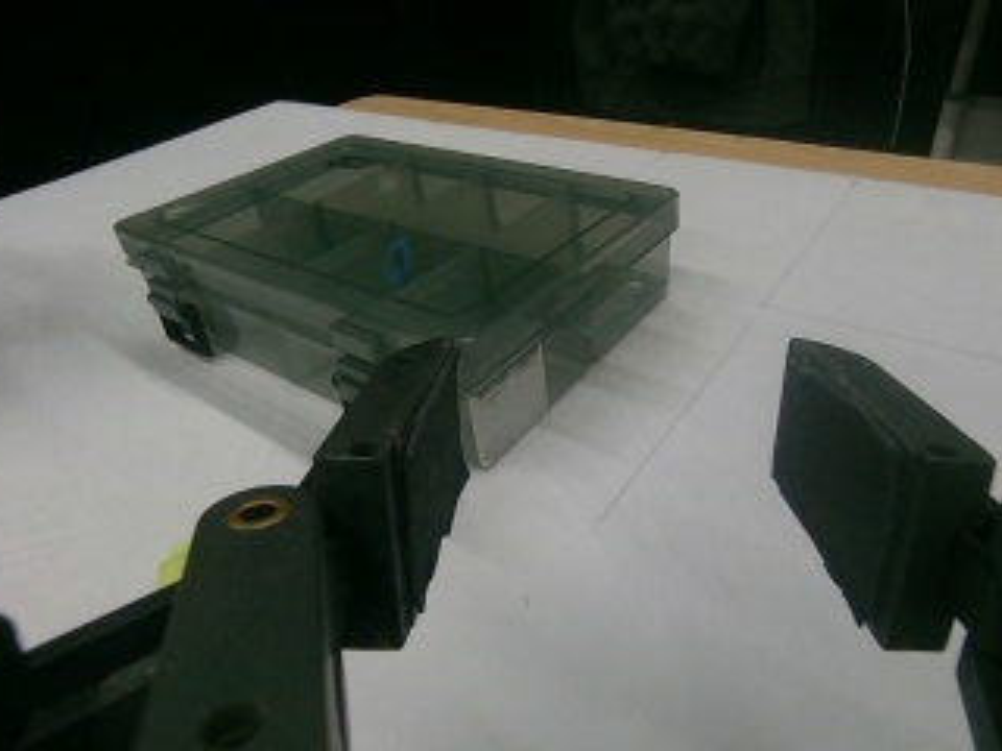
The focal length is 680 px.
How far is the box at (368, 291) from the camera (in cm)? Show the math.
Actual size ≈ 20.6 cm
Edges: (125, 251), (622, 334)
Apparent size = √((622 - 125)² + (334 - 251)²) = 504 px
Distance = focal length · actual size / apparent size = 680 · 20.6 / 504 = 27.8 cm
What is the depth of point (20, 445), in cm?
24.6
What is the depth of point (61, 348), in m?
0.30
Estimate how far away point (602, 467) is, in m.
0.22
